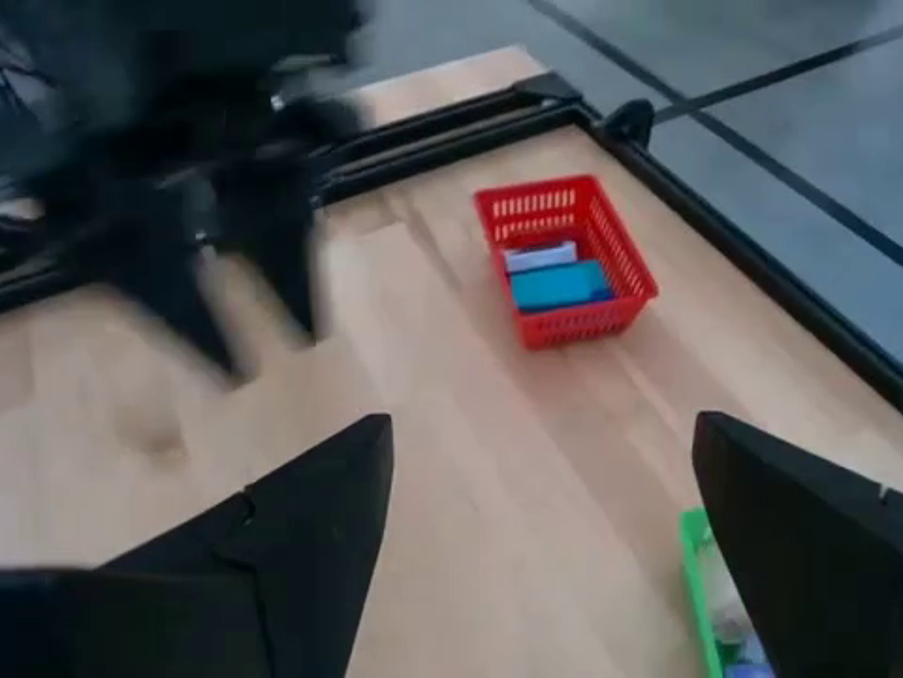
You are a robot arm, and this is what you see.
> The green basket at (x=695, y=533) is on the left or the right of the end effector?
Right
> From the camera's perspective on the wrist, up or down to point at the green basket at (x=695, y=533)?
Down
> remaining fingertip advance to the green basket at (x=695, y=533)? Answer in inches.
7.7 inches
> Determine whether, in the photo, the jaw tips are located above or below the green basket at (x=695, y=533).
Above
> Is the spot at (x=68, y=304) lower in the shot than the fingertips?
No
